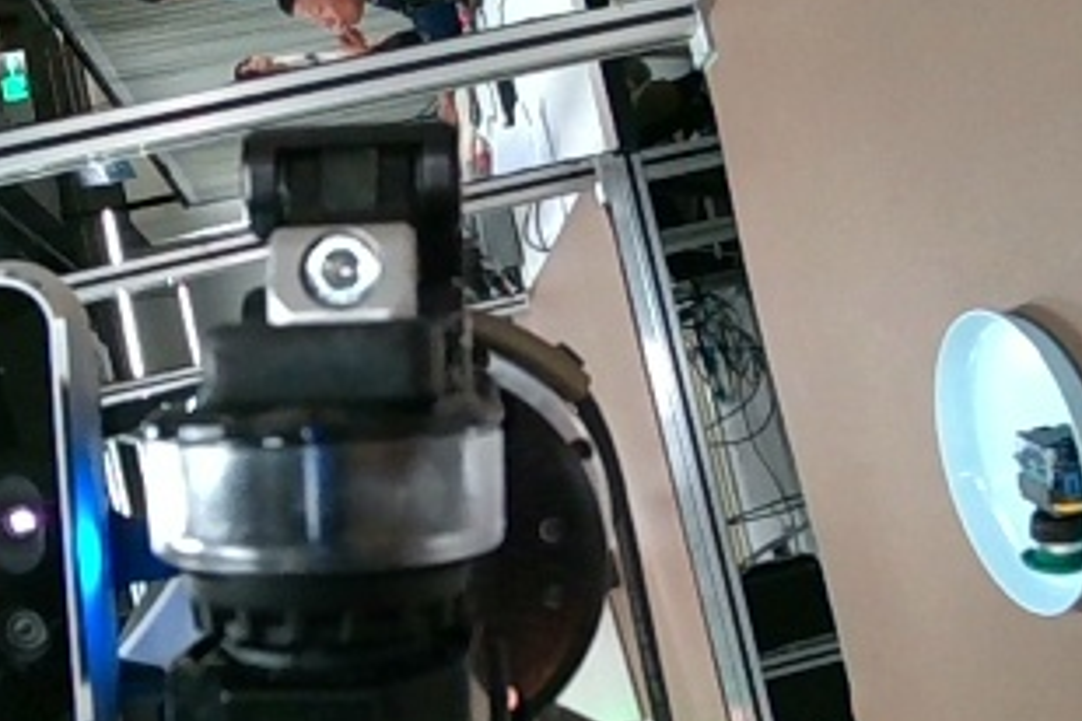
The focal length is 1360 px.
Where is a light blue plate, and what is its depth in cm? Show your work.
Pixel: (1010, 383)
Edge pixels: (990, 314), (1064, 610)
Size in the image = sqrt((1064 - 990)^2 + (610 - 314)^2) = 305 px
Actual size ≈ 17.6 cm
Depth = focal length * actual size / size in the image = 1360 * 17.6 / 305 = 78.5 cm
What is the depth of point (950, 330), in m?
0.83
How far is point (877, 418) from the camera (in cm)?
106.4
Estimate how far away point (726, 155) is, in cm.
131.9
